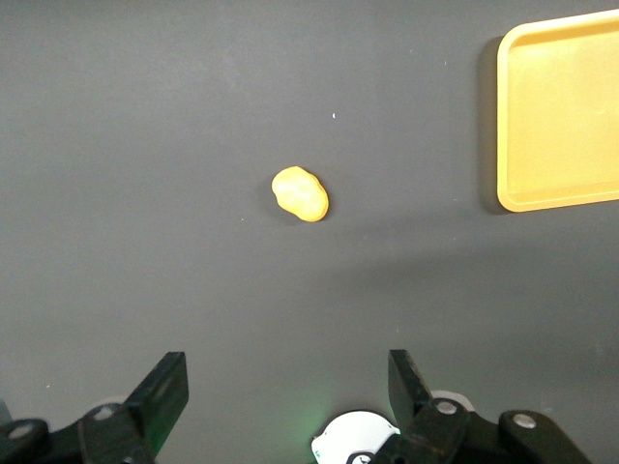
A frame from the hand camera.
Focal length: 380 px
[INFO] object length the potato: 9.4 centimetres
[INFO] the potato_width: 6.7 centimetres
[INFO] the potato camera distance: 55.3 centimetres
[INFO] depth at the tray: 54.6 centimetres
